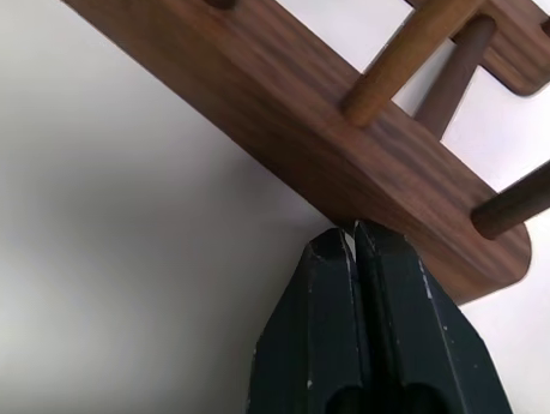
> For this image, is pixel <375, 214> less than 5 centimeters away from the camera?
nope
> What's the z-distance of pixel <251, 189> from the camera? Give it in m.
0.104
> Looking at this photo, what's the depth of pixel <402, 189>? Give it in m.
0.093
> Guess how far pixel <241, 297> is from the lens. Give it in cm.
9.3
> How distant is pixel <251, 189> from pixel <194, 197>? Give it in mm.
13
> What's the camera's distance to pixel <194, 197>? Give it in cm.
9.9
